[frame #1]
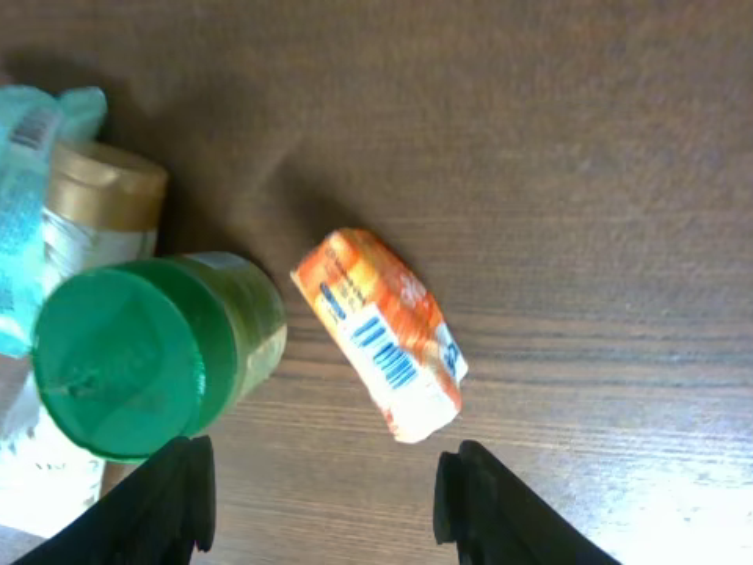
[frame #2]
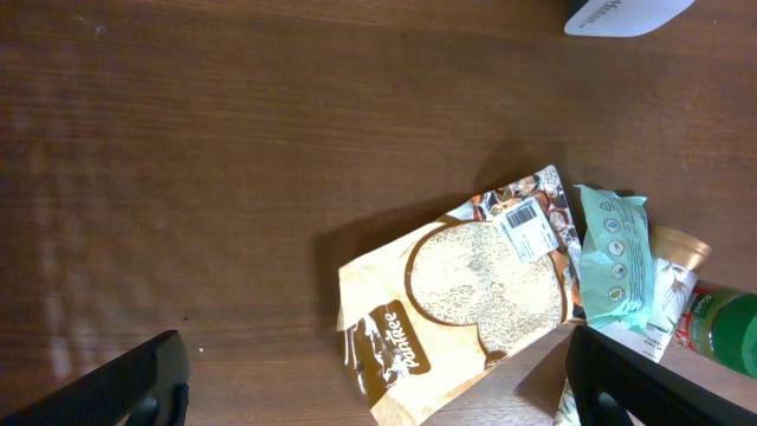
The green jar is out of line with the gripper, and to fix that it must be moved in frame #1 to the right.
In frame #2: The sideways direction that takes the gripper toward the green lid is right.
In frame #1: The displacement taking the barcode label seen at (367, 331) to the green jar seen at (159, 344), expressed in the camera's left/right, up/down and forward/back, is 67 mm to the left, 3 mm down and 13 mm back.
